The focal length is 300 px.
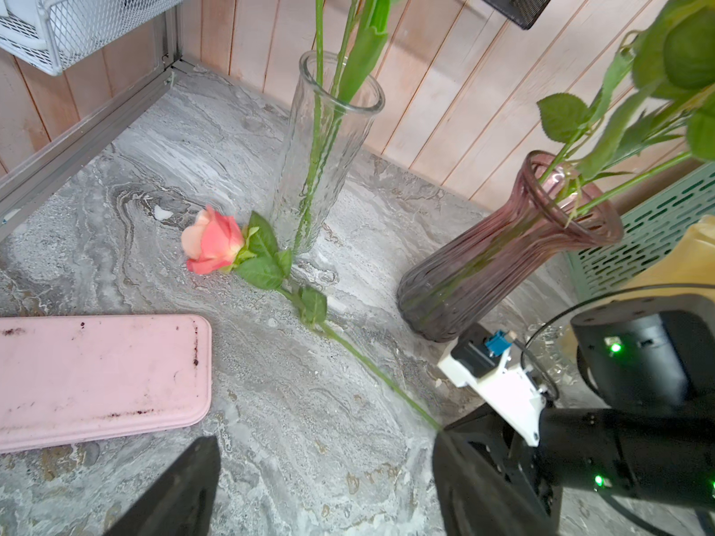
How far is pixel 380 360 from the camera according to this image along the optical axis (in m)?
0.36

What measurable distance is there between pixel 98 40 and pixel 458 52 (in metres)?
0.48

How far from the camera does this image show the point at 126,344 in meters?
0.23

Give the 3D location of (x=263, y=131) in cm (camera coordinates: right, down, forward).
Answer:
(-15.6, -20.8, 48.1)

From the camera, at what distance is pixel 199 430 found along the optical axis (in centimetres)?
24.8

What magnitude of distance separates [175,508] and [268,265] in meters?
0.27

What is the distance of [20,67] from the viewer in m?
0.29

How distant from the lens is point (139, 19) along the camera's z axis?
11.18 inches

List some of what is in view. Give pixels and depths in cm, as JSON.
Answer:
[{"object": "pink tray", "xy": [44, 384], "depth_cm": 19.5}]

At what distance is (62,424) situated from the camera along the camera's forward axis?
0.19 meters

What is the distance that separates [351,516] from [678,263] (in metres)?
0.40

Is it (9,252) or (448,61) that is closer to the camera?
(9,252)

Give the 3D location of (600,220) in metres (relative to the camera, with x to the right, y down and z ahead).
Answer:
(0.198, -0.036, 0.271)

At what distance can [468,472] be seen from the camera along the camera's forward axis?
7.7 cm

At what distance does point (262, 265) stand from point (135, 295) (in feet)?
0.42

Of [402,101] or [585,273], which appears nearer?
[402,101]

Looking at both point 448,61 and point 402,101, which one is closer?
point 448,61

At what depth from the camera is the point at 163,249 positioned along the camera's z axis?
312 mm
